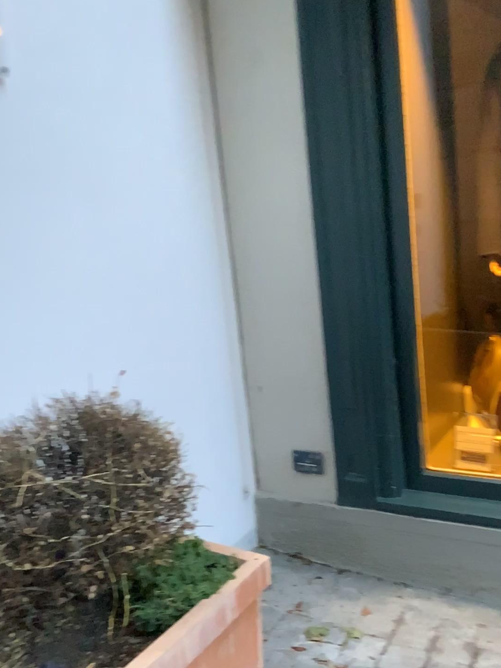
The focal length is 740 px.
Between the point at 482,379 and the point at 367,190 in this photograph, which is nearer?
the point at 367,190

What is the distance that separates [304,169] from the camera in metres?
2.27

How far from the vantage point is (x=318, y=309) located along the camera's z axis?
7.63 ft

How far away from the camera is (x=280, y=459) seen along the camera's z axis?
8.20 ft

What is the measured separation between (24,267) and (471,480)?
4.68 ft

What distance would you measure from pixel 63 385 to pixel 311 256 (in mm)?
894

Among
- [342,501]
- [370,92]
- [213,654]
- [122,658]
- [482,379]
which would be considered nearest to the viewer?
[122,658]

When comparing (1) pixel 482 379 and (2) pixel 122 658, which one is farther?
(1) pixel 482 379

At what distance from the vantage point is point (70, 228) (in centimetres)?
186

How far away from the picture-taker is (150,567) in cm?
132

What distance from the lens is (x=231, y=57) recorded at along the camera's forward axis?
90.2 inches

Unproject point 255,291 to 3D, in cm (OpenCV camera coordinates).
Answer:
(2, -14, 244)

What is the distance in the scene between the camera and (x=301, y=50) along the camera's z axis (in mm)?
2188

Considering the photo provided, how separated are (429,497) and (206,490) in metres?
0.71

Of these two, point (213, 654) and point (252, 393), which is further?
point (252, 393)

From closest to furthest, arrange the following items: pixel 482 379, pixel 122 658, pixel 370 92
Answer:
pixel 122 658 < pixel 370 92 < pixel 482 379

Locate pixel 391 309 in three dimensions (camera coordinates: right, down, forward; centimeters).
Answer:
(43, -8, 224)

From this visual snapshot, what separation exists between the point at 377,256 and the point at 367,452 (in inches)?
24.7

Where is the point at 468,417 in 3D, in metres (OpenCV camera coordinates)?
(0.80, 0.30, 2.68)

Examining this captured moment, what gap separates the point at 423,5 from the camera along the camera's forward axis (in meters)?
3.54

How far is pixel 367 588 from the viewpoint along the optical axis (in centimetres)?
228

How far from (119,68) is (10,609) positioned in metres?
1.39

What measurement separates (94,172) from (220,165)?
1.79 ft
